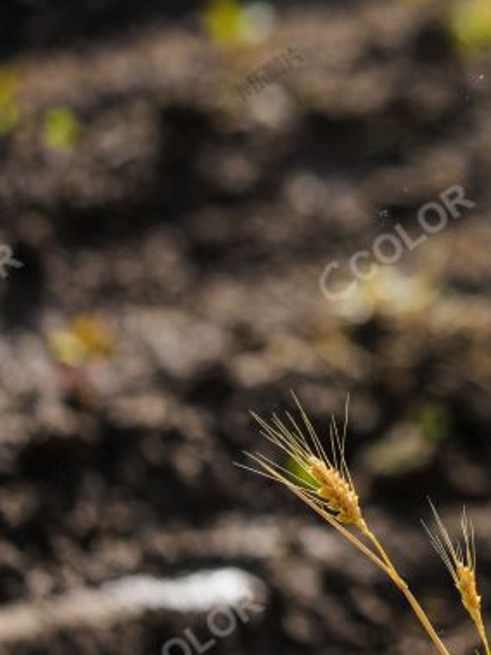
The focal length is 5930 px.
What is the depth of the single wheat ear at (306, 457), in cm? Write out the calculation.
Edge pixels: (250, 453), (364, 526)
True size ≈ 5.8 cm
Apparent size = √((364 − 250)² + (526 − 453)²) = 135 px
Depth = focal length × true size / apparent size = 5930 × 5.8 / 135 = 254.8 cm
